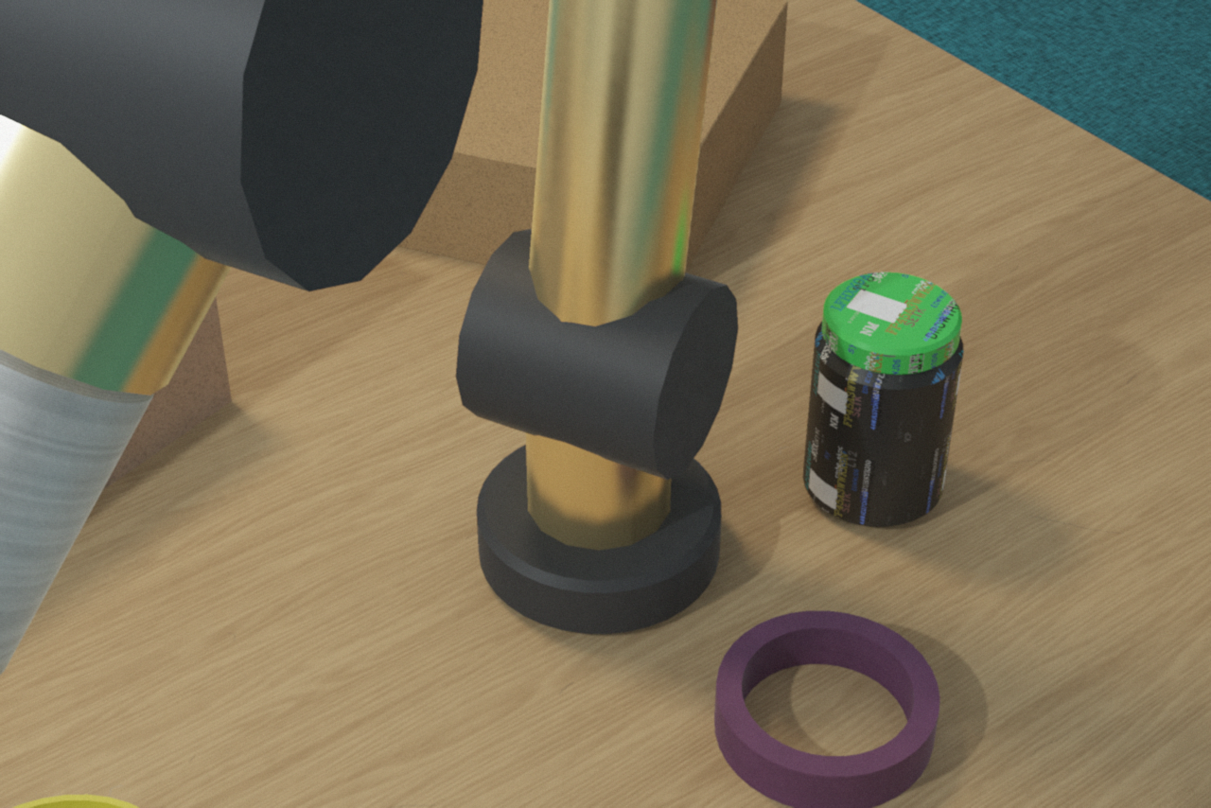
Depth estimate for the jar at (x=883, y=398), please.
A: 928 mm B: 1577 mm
A
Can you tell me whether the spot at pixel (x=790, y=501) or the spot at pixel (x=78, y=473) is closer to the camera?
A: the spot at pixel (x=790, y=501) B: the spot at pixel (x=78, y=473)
B
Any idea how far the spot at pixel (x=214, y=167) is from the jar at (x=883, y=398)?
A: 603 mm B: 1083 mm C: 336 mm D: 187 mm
A
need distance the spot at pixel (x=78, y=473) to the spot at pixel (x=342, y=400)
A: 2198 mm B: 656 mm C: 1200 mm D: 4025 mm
B
